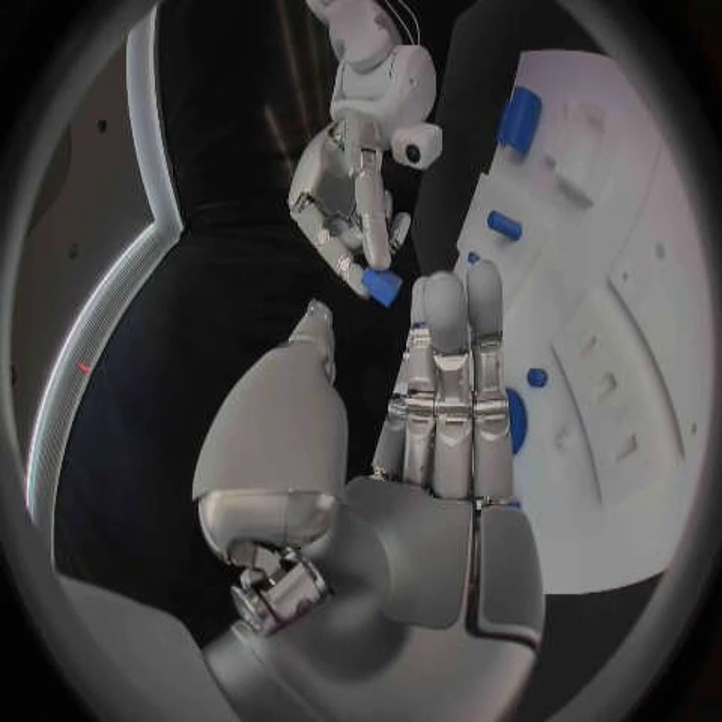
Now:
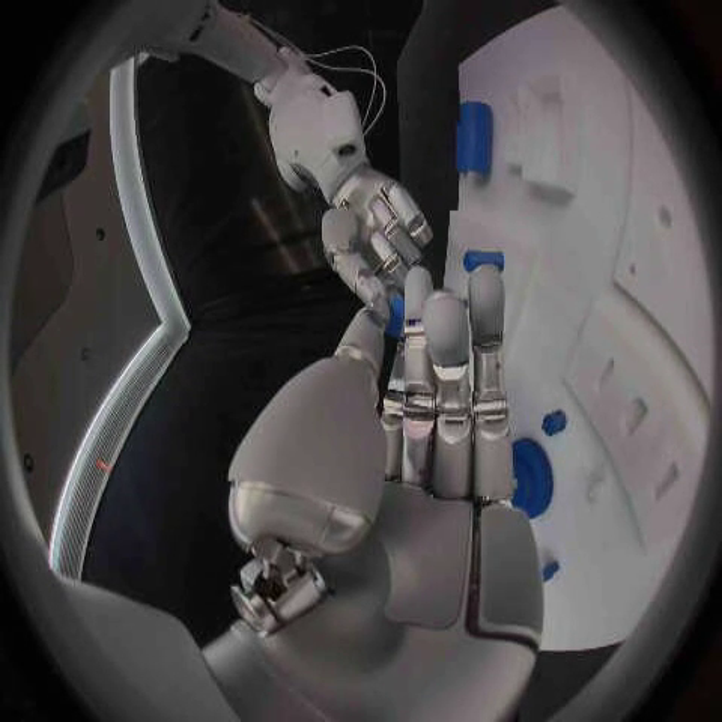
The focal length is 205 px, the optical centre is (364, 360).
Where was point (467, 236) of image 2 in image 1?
[491, 200]
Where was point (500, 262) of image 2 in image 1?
[517, 232]
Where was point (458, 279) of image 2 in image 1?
[479, 233]
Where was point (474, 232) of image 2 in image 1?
[500, 199]
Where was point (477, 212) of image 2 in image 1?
[506, 183]
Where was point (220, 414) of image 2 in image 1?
[207, 320]
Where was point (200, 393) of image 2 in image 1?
[188, 297]
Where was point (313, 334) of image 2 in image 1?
[310, 254]
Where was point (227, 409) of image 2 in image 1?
[215, 316]
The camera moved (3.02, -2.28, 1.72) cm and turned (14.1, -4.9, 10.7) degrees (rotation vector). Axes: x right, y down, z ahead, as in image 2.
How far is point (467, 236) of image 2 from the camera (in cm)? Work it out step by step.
In image 1: (491, 200)
Lens distortion: too large to triangulate
Depth ~ 21.4 cm
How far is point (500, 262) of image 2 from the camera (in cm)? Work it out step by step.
In image 1: (517, 232)
Lens distortion: too large to triangulate
Depth ~ 15.5 cm
